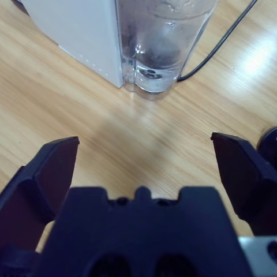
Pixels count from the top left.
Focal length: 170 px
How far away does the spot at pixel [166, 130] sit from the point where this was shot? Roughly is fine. ~0.26 m
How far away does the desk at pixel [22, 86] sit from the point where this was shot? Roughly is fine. ~0.27 m
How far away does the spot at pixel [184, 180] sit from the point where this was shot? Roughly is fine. ~0.25 m
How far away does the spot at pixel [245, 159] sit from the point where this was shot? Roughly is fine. ~0.08 m
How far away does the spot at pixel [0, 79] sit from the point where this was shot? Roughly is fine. ~0.27 m
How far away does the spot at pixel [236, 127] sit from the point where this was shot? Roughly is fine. ~0.27 m
